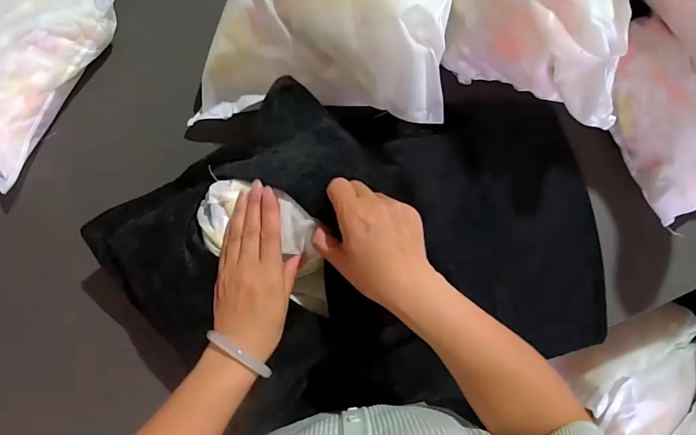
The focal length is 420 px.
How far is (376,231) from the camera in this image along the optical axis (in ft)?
1.127

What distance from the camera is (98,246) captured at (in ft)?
1.440

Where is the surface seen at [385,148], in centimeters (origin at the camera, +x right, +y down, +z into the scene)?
(5.2, -9.2, 55.4)

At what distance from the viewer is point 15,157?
517 mm

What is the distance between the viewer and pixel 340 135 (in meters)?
0.454

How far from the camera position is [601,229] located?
1.852ft

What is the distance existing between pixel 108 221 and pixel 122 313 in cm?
12.8

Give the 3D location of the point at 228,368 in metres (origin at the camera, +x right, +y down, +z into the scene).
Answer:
(-0.102, 0.131, 0.340)

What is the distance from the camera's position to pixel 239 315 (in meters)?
0.353

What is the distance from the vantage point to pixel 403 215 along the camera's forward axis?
1.180ft

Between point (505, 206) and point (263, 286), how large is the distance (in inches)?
14.36

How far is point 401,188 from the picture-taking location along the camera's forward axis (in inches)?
21.37

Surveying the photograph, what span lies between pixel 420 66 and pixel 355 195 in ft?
0.662

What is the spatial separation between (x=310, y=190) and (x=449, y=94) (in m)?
0.340

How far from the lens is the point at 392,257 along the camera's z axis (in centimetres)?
34.3

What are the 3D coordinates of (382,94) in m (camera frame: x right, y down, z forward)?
(0.046, -0.147, 0.494)
